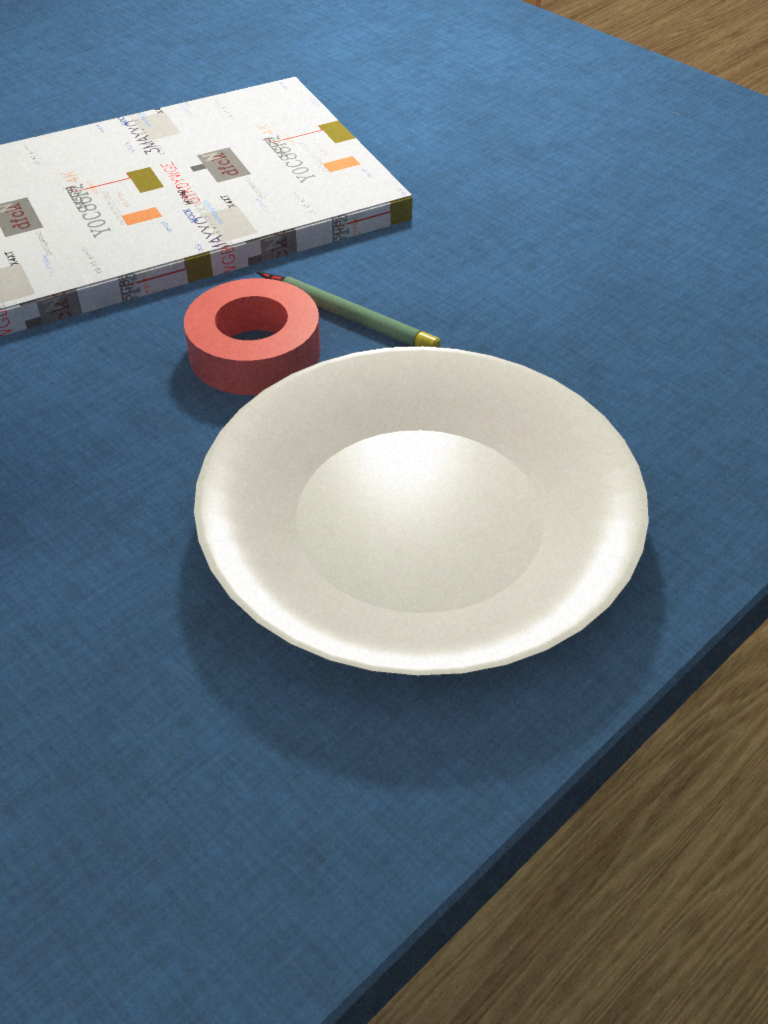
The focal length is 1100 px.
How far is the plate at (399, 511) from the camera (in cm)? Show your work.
True span ≈ 16.6 cm
Opposite edges: (194, 511), (647, 511)
Span in pixels = 647 − 194 = 453 px
Distance from the camera = focal length × true span / span in pixels = 1100 × 16.6 / 453 = 40.3 cm
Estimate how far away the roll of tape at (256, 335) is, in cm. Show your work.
True span ≈ 5.7 cm
Opposite edges: (187, 347), (318, 325)
Span in pixels = √((318 − 187)² + (347 − 325)²) = 133 px
Distance from the camera = focal length × true span / span in pixels = 1100 × 5.7 / 133 = 47.1 cm
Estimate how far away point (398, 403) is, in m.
0.459
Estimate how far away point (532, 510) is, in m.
0.424
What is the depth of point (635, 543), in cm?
39.3
